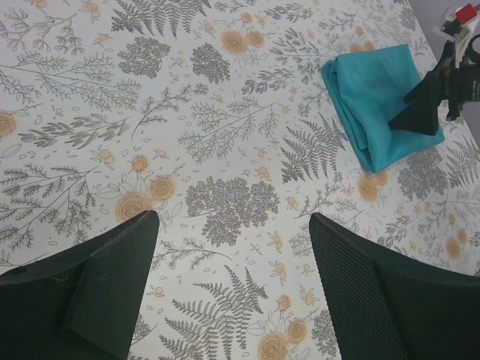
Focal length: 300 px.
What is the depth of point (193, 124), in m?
0.383
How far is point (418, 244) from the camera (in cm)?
50.1
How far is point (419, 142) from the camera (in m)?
0.529
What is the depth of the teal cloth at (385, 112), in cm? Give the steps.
Actual size: about 19.5 cm
Edge pixels: (361, 52), (404, 156)
Size in the image = sqrt((404 - 361)^2 + (156 - 52)^2) = 113 px
Distance = focal length * actual size / size in the image = 300 * 19.5 / 113 = 51.8 cm
